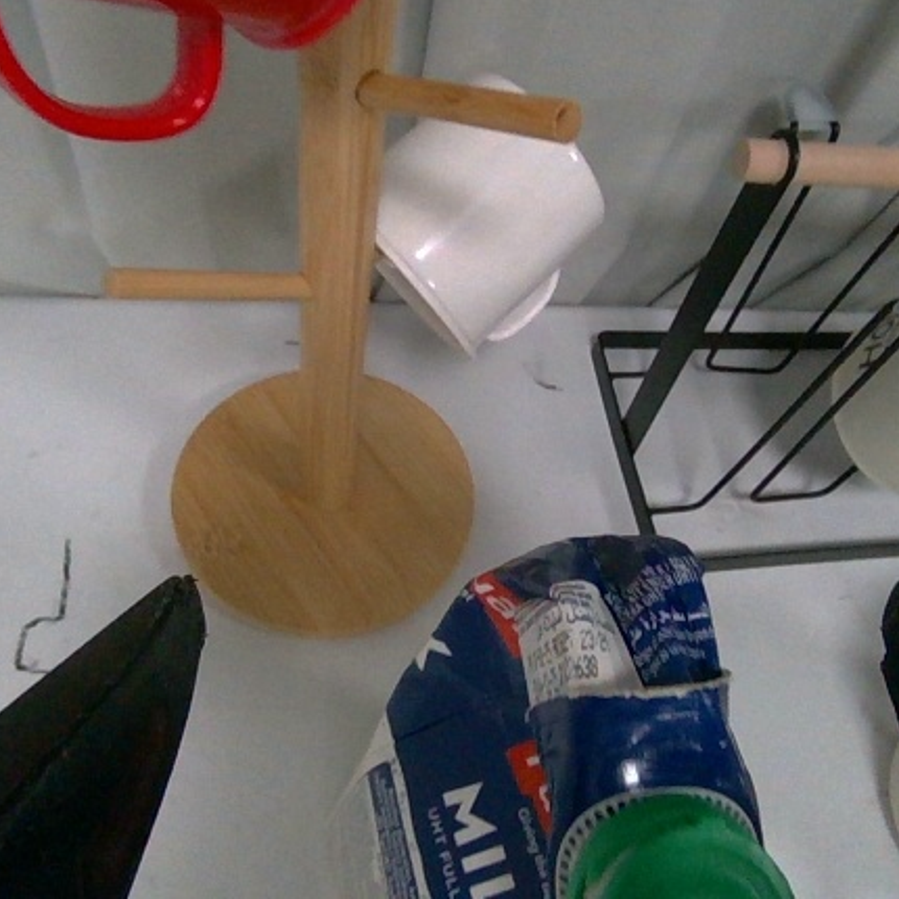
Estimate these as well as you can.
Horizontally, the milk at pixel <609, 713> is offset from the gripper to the right.
